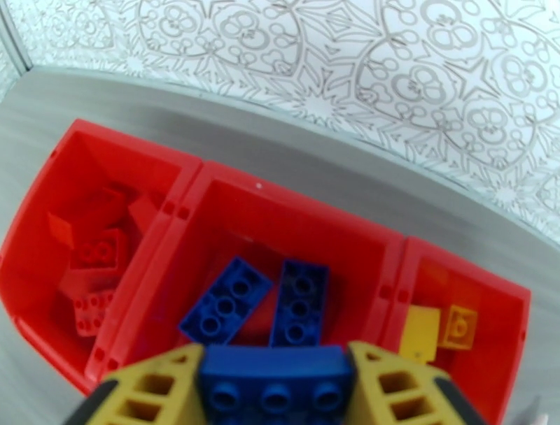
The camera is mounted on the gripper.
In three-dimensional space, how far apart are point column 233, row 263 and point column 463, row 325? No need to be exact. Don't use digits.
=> Seven inches
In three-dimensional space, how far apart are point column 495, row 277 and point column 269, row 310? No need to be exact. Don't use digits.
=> Six inches
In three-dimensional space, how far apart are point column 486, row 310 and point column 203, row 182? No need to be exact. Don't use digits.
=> Nine inches
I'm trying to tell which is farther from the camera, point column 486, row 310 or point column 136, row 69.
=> Point column 136, row 69
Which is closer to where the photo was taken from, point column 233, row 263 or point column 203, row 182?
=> Point column 203, row 182
